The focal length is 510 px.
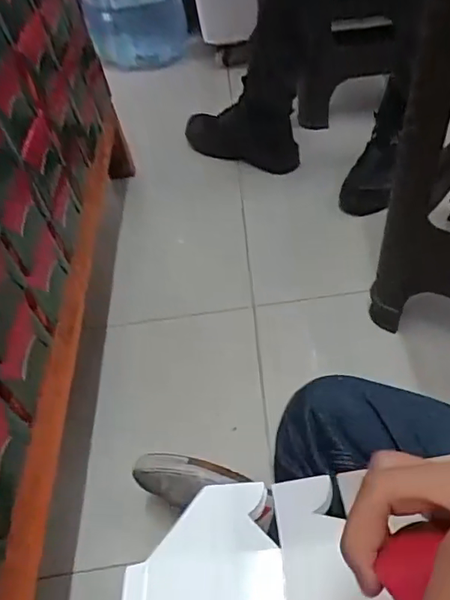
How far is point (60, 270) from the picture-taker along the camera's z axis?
689mm

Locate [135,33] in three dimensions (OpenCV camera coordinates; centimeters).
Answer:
(-18.7, -62.1, 155.5)

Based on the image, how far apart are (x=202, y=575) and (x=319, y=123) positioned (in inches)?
41.14

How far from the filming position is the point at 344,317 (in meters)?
0.78

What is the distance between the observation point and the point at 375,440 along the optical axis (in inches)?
15.22

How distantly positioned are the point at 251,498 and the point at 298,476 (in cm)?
4.3

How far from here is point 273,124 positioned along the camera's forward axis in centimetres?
108.9

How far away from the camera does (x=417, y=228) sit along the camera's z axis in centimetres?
64.0

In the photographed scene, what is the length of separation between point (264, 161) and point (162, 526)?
0.77m

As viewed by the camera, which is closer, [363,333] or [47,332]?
[47,332]

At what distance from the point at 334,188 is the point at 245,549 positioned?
876 mm

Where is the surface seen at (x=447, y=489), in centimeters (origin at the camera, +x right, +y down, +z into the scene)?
(9.1, 7.6, 18.7)

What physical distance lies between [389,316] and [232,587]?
477mm

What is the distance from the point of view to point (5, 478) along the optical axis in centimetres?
45.7

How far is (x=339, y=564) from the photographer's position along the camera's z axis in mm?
357

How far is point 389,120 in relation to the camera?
0.96 m

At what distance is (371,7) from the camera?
138.6cm

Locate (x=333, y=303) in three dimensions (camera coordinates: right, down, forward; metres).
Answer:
(0.175, 0.010, 0.807)

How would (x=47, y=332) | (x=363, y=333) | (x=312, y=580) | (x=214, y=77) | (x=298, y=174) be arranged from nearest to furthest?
(x=312, y=580), (x=47, y=332), (x=363, y=333), (x=298, y=174), (x=214, y=77)

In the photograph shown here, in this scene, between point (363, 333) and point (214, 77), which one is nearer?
point (363, 333)

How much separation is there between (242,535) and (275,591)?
0.172 feet

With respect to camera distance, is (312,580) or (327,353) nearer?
(312,580)

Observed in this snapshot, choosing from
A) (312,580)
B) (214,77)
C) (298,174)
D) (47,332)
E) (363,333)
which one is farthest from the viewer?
(214,77)
